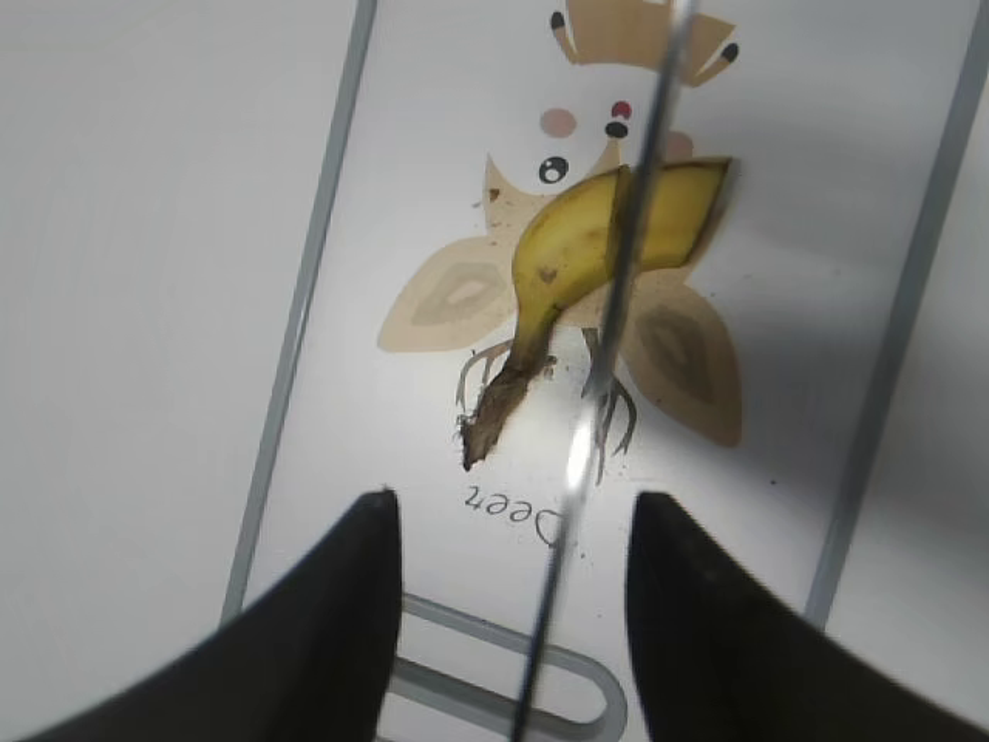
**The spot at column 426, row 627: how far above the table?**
Its height is 0.0 centimetres.

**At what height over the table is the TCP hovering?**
I'd estimate 17.1 centimetres.

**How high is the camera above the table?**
The camera is at 28.7 centimetres.

